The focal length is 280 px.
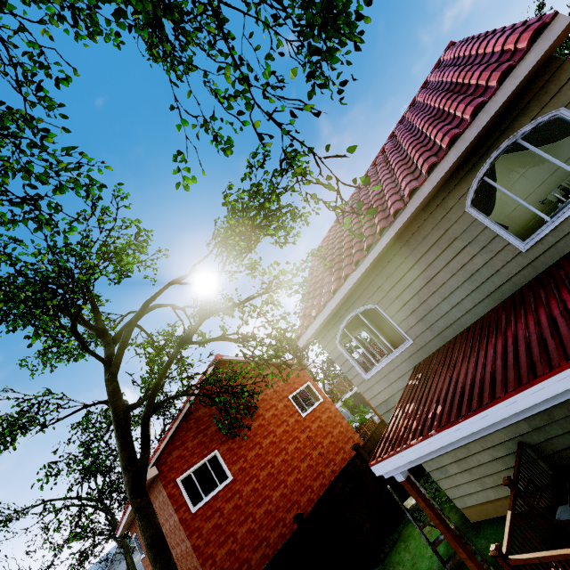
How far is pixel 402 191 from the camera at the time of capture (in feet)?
21.7

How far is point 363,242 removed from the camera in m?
7.29

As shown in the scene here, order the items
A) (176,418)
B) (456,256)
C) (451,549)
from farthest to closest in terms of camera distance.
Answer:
(176,418) → (451,549) → (456,256)

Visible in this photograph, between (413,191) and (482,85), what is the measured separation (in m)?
2.09

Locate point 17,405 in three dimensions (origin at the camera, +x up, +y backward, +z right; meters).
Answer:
(-4.63, -10.93, -10.26)

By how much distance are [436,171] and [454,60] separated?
13.8 feet

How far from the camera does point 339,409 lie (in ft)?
236

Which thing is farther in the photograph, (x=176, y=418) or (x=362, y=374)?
(x=176, y=418)

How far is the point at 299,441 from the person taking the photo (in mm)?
15219

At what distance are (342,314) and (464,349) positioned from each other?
3.49 meters

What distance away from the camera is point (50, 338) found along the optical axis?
30.4 ft

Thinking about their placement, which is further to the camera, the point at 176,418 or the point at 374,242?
the point at 176,418

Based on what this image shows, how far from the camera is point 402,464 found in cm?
442

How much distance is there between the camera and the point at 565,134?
4.86m

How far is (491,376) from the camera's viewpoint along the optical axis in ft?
12.7

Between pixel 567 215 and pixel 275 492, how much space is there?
1445cm

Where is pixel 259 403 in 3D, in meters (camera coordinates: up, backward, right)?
(-6.56, -15.72, -1.40)

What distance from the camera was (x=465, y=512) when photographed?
723 centimetres

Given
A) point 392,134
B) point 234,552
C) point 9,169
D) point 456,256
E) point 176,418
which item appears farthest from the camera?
point 176,418

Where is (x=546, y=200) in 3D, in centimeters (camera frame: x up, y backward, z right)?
(212, -720, 660)

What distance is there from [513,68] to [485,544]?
9.46 metres

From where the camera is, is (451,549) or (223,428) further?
(223,428)

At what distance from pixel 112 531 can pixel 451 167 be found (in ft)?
240
